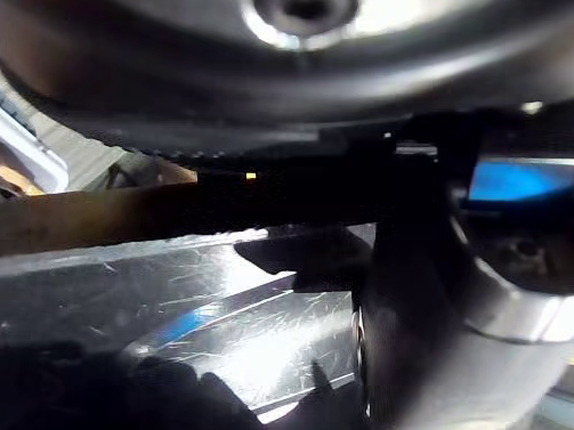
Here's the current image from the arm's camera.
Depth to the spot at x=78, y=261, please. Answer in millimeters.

75

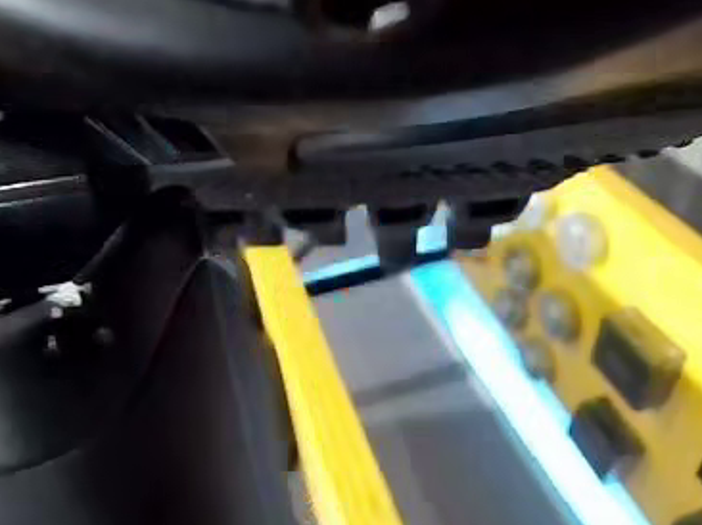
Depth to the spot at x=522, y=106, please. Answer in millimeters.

65

